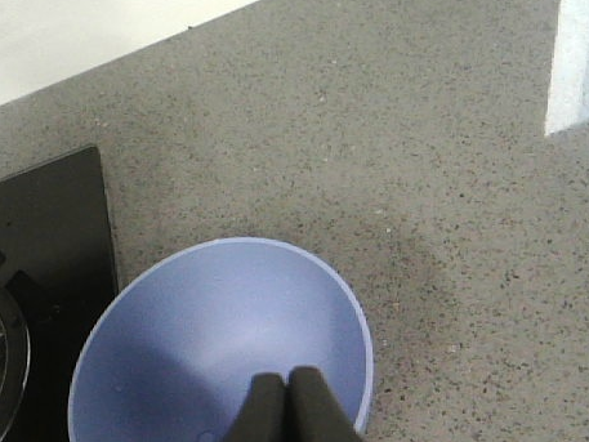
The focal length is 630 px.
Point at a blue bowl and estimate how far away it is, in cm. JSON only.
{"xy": [232, 309], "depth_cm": 37.5}
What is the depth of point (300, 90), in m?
0.498
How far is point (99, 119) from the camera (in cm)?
53.9
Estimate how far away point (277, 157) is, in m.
0.465
